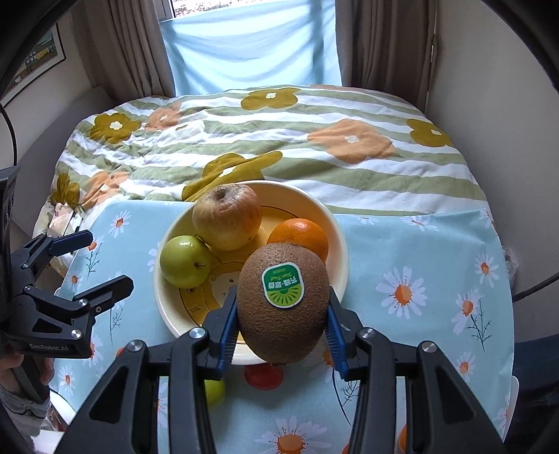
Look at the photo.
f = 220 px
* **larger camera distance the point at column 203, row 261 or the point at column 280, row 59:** the point at column 280, row 59
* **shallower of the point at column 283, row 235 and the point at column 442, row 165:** the point at column 283, row 235
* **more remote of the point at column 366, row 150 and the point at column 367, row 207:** the point at column 366, row 150
